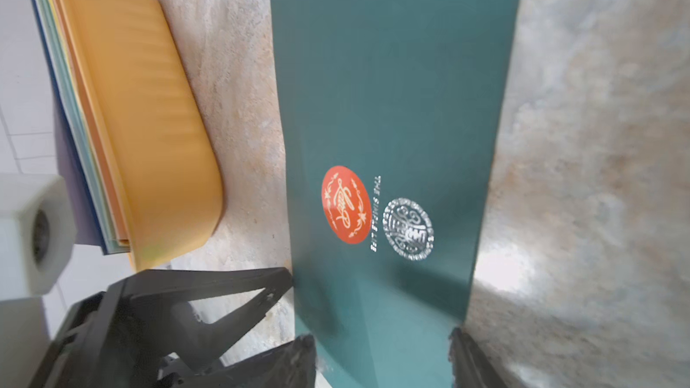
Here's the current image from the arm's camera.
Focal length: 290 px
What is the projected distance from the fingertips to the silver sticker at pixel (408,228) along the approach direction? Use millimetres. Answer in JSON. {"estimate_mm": 22}
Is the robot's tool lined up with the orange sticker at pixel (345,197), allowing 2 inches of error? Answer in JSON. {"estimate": true}
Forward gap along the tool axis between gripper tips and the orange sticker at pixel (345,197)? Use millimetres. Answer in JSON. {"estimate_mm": 47}
